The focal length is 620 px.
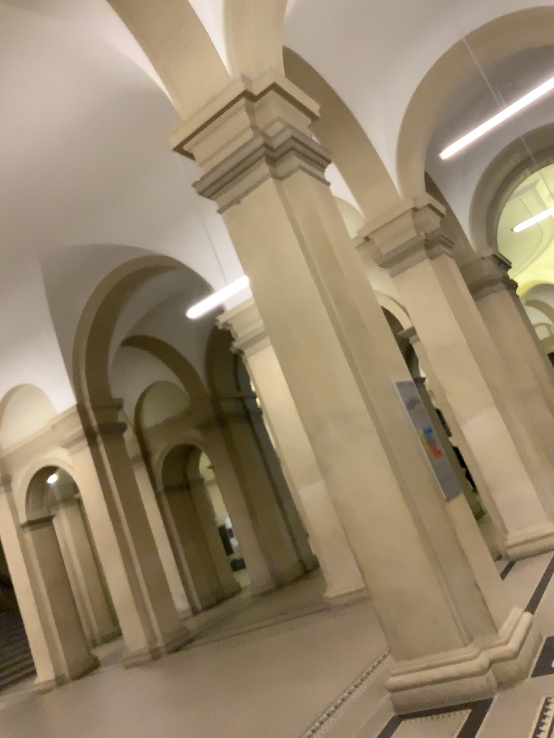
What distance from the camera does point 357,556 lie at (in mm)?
4438

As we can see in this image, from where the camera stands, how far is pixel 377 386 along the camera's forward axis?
4.52 metres

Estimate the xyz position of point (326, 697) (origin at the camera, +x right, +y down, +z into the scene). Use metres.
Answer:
(0.40, 2.63, 4.85)

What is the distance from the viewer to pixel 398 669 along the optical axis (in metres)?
4.23

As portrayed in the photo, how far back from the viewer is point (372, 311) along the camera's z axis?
486 cm

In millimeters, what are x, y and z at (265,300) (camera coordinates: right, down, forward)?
(-79, -482, 4871)

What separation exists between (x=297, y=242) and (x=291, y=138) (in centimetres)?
90

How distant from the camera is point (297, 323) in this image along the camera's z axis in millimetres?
4715

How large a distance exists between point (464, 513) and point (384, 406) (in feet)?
3.29

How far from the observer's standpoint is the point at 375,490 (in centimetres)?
436

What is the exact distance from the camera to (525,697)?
366cm

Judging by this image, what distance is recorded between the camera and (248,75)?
4887 mm

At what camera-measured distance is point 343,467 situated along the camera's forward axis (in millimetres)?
4488

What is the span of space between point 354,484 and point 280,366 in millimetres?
1073

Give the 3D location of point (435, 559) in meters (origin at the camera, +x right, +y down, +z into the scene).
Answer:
(1.09, 1.35, 4.22)
